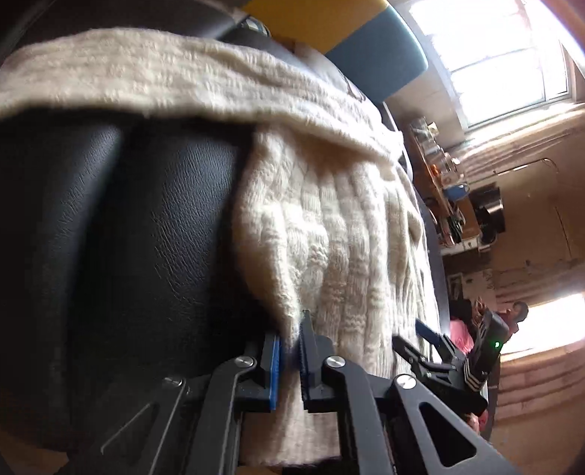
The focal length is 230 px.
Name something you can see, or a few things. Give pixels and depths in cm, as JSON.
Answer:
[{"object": "black leather", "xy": [125, 238], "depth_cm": 9.5}]

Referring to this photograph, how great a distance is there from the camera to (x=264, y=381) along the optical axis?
71mm

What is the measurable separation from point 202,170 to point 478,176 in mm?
1942

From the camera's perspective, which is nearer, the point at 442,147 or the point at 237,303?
the point at 237,303

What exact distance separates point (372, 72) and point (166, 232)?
3.310ft

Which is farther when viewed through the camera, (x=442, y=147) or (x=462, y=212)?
(x=462, y=212)

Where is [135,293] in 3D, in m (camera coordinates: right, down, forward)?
(-0.077, 0.026, 0.091)

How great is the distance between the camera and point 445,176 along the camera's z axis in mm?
1274

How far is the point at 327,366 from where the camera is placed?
0.248ft

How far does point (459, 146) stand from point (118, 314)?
1.92 m

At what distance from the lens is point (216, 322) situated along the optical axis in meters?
0.12

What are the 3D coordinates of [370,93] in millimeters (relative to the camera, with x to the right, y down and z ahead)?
(338, -631, 820)

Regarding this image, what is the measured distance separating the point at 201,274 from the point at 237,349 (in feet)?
0.15

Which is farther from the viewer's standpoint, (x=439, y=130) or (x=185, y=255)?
(x=439, y=130)

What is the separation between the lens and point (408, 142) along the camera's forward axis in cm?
116.8

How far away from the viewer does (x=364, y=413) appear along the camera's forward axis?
5.0 centimetres

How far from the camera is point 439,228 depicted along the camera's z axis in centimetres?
152.4

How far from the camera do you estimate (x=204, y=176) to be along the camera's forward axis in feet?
0.45
